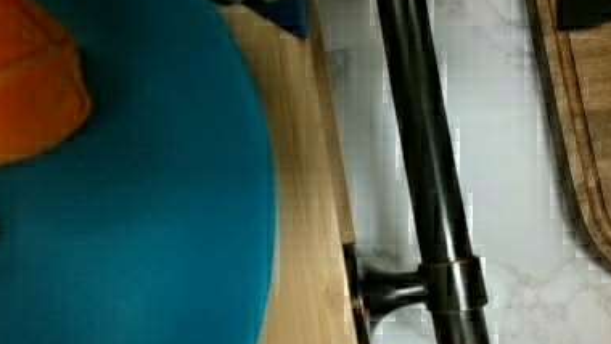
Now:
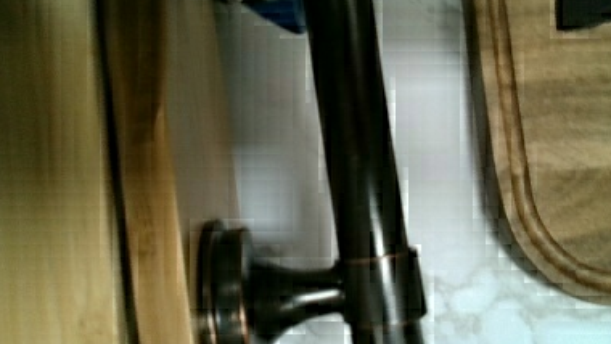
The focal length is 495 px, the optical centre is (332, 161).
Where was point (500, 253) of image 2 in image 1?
[578, 252]
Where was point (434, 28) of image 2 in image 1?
[512, 68]
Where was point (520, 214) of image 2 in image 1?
[595, 219]
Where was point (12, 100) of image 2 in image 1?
[278, 155]
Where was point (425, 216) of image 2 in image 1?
[513, 223]
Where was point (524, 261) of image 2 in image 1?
[601, 260]
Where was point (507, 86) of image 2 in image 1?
[578, 114]
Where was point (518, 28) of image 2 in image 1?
[584, 67]
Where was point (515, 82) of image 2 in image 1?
[584, 111]
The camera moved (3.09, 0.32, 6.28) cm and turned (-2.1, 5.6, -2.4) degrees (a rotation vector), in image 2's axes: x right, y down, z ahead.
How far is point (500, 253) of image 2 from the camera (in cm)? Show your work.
Match in image 1: (578, 252)
Lens distortion: small
Without the rotation = (578, 252) rotated by (2.1, -5.6, 2.4) degrees = (516, 239)
Shift in x = 516 - 500 = 16 px
Pixels from centre = 516 - 332 = 184 px
Depth = (focal length · move right - pixels from centre · move ahead) / shift = (495 · 3.09 - 184 · 6.28) / 16 = (1529.55 - 1155.52) / 16 = 374.03 / 16 = 23.4 cm
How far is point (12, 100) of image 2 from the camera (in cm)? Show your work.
Match in image 1: (278, 155)
Lens distortion: small
Without the rotation = (278, 155) rotated by (2.1, -5.6, 2.4) degrees = (229, 133)
Shift in x = 229 - 12 = 217 px
Pixels from centre = 229 - 332 = -103 px
Depth = (focal length · move right - pixels from centre · move ahead) / shift = (495 · 3.09 - (-103) · 6.28) / 217 = (1529.55 - (-646.84)) / 217 = 2176.39 / 217 = 10.0 cm
